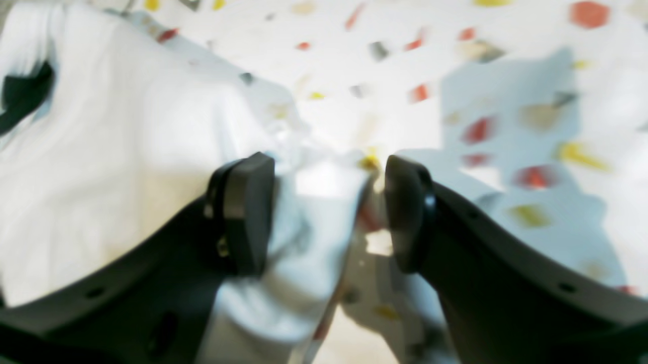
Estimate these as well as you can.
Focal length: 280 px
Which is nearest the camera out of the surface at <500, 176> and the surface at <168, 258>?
surface at <168, 258>
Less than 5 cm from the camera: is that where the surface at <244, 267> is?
no
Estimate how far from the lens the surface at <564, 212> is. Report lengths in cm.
9.4
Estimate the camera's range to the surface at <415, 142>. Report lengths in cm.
11.1
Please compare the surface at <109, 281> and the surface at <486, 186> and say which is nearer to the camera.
surface at <109, 281>
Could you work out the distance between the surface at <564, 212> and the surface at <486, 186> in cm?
2.5
